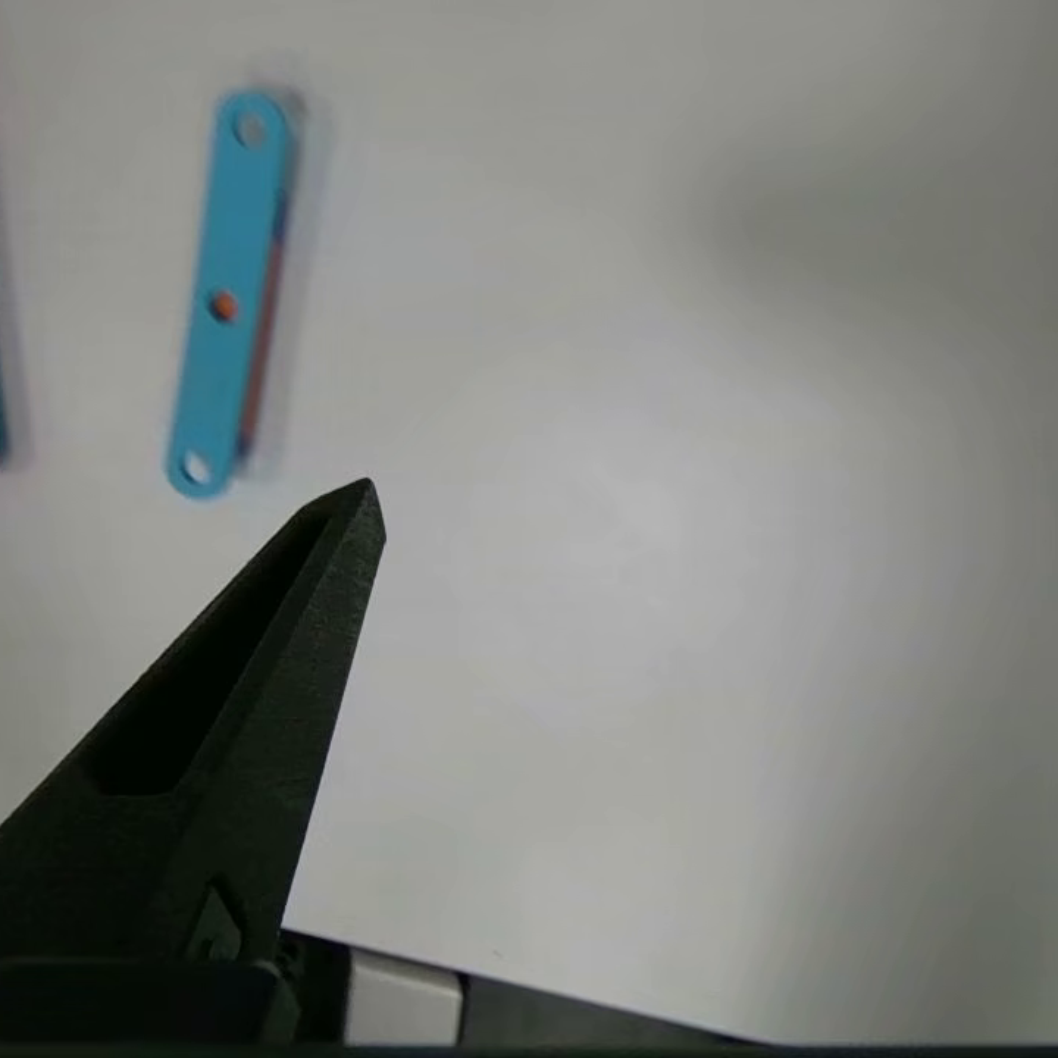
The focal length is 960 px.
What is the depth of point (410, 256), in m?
0.279
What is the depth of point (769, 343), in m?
0.272
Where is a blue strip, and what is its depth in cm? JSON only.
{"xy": [246, 163], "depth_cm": 26.5}
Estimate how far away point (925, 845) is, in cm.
30.8
